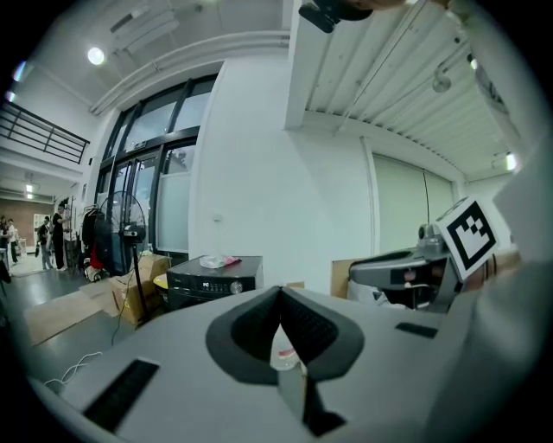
pixel (213, 227) vs pixel (183, 164) closest	Pixel (213, 227).
direct distance pixel (301, 225)–pixel (340, 197)	2 feet.
viewer distance to pixel (278, 144)	5 feet.
camera depth of pixel (340, 197)	5 feet.
pixel (183, 164) ↔ pixel (278, 144) distance	5 feet.
depth reading for pixel (211, 245)	5 feet.
pixel (301, 225) depth estimate	5 feet.
